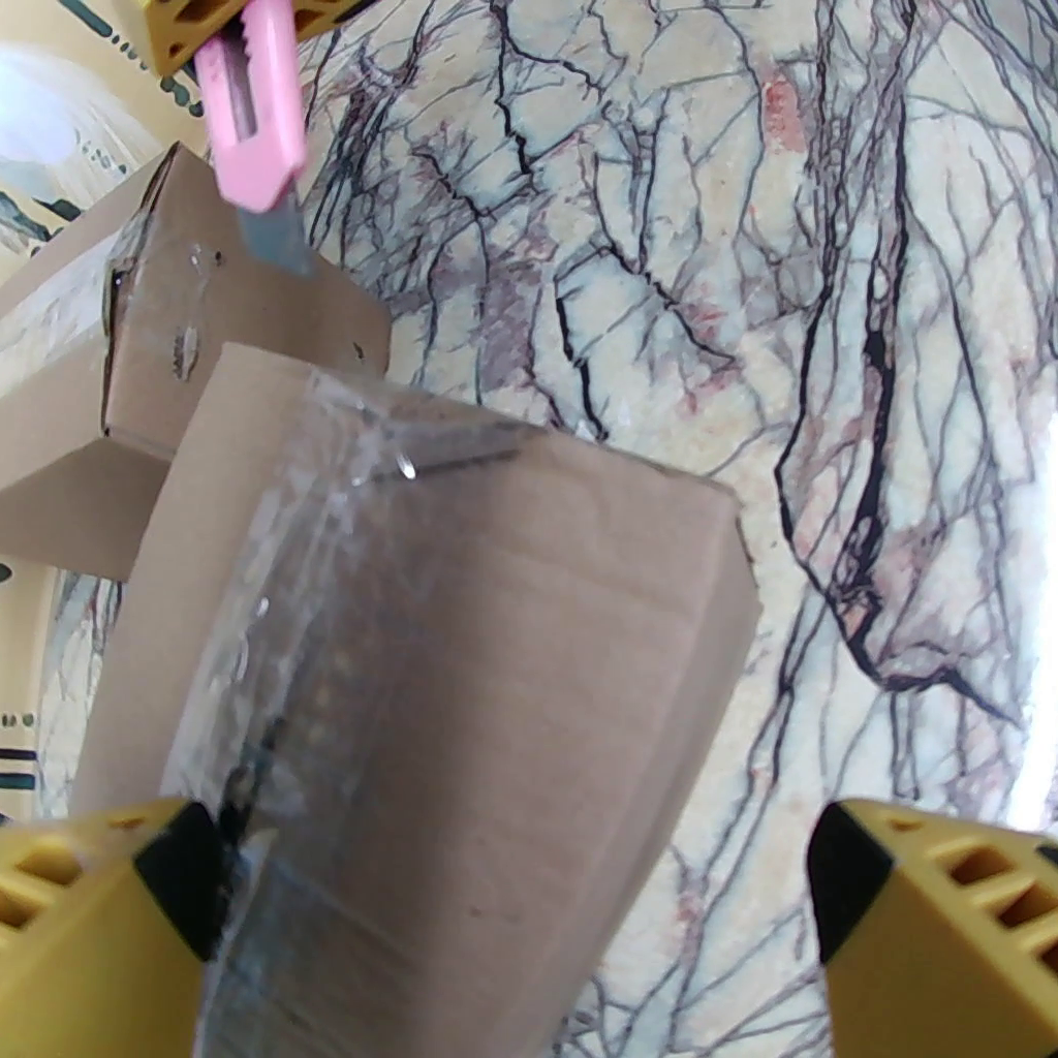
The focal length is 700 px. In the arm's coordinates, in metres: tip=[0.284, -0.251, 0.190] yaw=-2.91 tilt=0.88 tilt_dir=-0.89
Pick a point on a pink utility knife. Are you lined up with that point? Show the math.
Pink utility knife: pixel (251, 114)
Spot straight below the gripper: (523, 812)
Gap right in the picture ≈ -0.042 m
Gap up in the picture ≈ 0.133 m
Picture right, in the arm's axes = (cos(yaw), sin(yaw)) = (cos(-2.91), sin(-2.91)) = (-0.973, -0.230)
Picture up, in the arm's axes = (-sin(yaw), cos(yaw)) = (0.230, -0.973)
Move = gap right * picture right + gap up * picture up = -0.042 * (-0.973, -0.230) + 0.133 * (0.230, -0.973) = (0.071, -0.120) m
Target = tip + move = (0.284, -0.251) + (0.071, -0.120) = (0.355, -0.371) m
Distance to move = sqrt(0.071^2 + (-0.120)^2) = 0.139 m
Lined up (within 0.02 m)? 0.139 >= 0.02, so no
